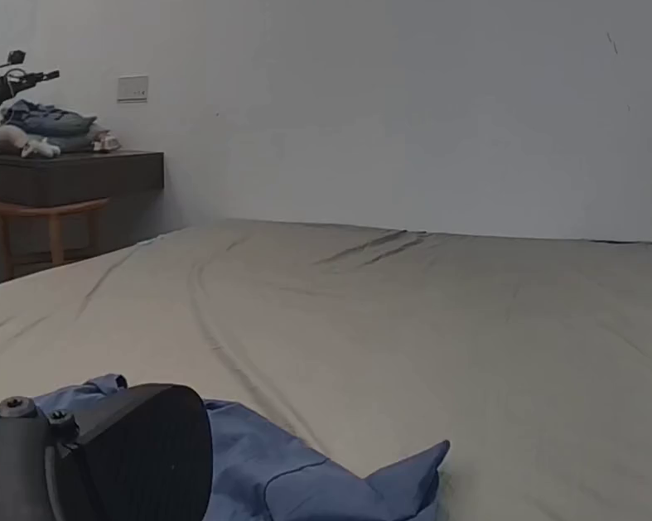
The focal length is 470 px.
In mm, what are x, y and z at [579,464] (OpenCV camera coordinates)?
(232, 218, 405)

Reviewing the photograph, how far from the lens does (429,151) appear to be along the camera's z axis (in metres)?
1.426

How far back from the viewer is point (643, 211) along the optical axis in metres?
1.228

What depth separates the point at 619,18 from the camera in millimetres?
1105

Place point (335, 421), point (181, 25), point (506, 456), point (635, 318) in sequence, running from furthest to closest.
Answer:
point (181, 25)
point (635, 318)
point (335, 421)
point (506, 456)

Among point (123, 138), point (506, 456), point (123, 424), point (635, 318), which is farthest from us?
point (123, 138)

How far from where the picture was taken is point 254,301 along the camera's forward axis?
36.89 inches

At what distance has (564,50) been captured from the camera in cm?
119.8

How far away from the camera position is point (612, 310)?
770 millimetres

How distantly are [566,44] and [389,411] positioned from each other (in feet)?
4.043

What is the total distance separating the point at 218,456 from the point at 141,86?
1694 millimetres

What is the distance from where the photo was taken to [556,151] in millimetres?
1284

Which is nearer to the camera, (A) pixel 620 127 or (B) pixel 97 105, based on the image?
(A) pixel 620 127

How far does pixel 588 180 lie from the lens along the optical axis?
1269mm

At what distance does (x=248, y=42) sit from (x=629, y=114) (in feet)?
4.332

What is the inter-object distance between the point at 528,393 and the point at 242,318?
0.501 metres

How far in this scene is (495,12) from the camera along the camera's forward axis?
1.243m

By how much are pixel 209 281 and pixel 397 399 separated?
59.5 centimetres

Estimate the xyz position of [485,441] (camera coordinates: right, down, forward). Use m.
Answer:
(0.157, 0.201, 0.473)

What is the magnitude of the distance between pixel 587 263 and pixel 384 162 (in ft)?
2.336

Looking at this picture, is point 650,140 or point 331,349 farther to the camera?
point 650,140

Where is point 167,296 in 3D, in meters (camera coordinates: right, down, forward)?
(-0.321, 0.081, 0.946)

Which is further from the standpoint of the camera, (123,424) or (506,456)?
(506,456)
